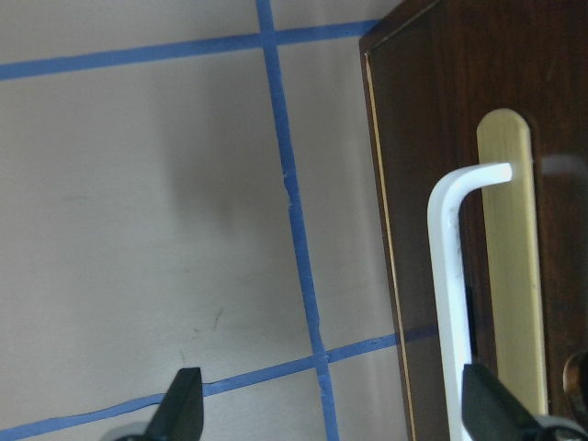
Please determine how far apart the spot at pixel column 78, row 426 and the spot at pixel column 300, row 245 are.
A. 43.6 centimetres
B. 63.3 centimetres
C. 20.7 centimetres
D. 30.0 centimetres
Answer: C
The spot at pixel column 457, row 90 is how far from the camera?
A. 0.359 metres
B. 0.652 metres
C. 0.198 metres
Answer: C
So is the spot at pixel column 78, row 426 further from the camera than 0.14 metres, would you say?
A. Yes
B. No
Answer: A
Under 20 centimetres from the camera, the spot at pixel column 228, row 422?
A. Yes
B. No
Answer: B
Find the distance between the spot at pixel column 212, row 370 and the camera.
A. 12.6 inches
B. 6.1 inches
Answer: A
